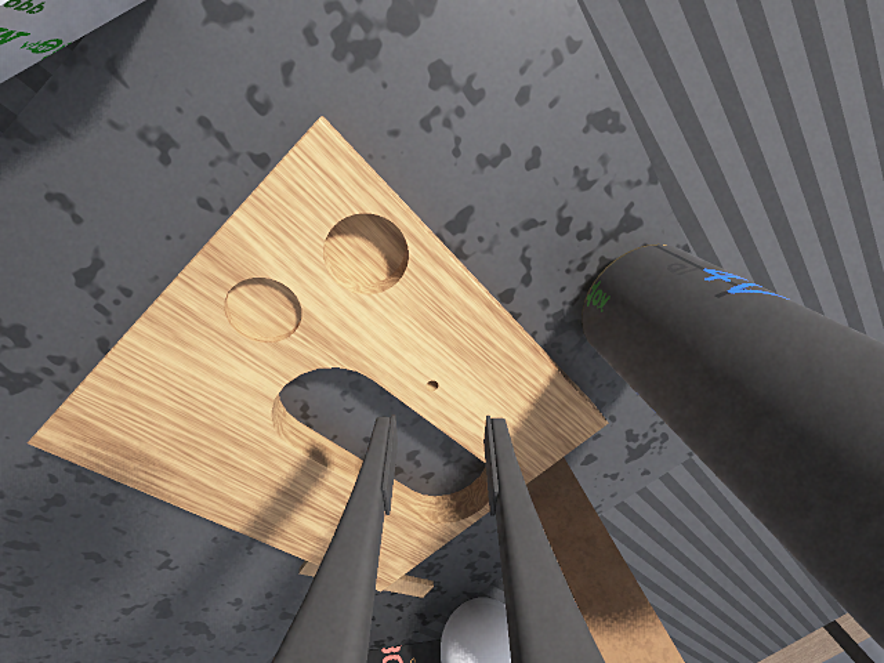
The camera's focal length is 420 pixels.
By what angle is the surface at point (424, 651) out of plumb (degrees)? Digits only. 0
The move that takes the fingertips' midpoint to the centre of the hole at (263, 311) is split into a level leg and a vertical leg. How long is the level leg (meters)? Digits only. 0.059
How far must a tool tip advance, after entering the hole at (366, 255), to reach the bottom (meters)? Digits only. 0.010
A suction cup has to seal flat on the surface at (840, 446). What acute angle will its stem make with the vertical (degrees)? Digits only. 90
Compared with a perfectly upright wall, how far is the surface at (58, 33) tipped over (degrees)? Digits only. 0
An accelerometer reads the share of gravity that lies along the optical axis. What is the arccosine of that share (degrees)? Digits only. 31
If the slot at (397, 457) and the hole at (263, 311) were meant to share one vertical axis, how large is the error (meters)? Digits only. 0.083
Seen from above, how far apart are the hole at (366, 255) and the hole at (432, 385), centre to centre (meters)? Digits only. 0.058
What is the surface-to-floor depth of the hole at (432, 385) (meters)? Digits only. 0.004
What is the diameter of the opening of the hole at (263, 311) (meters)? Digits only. 0.024
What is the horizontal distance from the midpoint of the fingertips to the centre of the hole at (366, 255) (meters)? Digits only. 0.048
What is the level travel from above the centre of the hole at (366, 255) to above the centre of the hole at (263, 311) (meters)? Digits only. 0.039
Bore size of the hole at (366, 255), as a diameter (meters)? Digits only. 0.027
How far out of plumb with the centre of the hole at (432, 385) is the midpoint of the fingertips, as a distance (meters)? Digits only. 0.011
